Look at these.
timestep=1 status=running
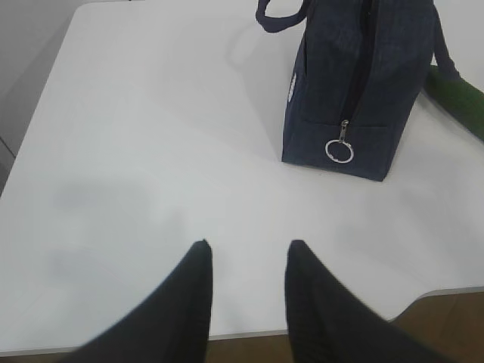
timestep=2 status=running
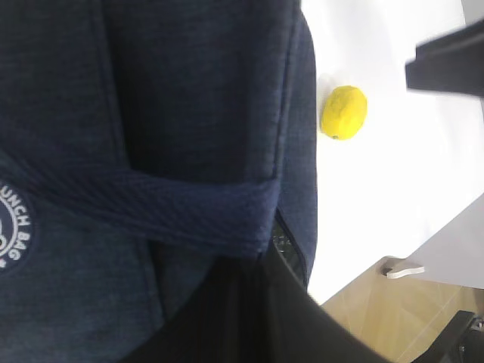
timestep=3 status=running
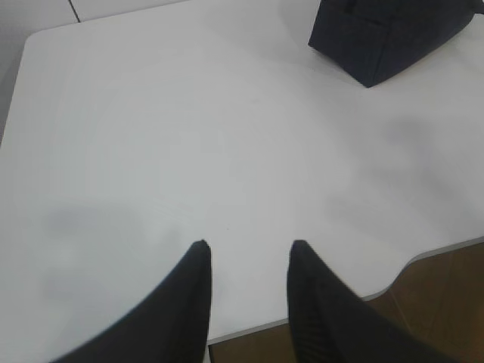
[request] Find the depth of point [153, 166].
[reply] 16.5in.
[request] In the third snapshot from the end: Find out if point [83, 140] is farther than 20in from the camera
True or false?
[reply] False.
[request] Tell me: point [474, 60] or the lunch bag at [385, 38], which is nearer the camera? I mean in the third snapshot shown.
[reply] The lunch bag at [385, 38].
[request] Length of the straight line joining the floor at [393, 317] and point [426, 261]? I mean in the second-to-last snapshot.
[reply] 12.9in.
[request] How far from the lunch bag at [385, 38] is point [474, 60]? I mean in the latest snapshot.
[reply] 6.2in.
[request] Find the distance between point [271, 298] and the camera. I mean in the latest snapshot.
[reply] 12.3in.
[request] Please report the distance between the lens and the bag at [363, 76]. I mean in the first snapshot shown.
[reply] 9.4in.
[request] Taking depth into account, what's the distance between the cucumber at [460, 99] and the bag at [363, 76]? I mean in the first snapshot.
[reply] 6.1in.
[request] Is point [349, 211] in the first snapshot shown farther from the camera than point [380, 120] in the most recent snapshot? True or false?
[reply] False.
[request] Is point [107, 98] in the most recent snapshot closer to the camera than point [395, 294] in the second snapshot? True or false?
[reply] True.
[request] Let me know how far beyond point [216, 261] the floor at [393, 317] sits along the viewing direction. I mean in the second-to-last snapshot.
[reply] 60.4in.
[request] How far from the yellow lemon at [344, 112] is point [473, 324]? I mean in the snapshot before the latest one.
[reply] 14.3in.
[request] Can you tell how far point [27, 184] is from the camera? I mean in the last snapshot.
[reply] 16.6in.
